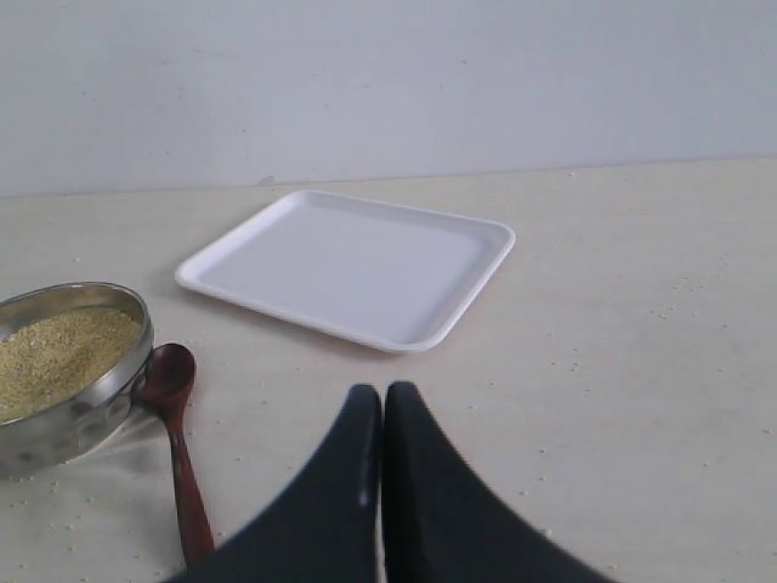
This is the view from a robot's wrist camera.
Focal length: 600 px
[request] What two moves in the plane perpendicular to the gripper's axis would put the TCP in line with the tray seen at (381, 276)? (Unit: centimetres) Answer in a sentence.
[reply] Go 0.1 centimeters right and 11.5 centimeters down.
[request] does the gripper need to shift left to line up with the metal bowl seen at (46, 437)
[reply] Yes
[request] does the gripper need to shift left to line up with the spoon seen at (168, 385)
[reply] Yes
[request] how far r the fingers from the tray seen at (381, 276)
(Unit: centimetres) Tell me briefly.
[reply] About 39.1 centimeters.
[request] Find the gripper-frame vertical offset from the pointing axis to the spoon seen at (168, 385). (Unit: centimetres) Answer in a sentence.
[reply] Shift 14.1 centimeters down.
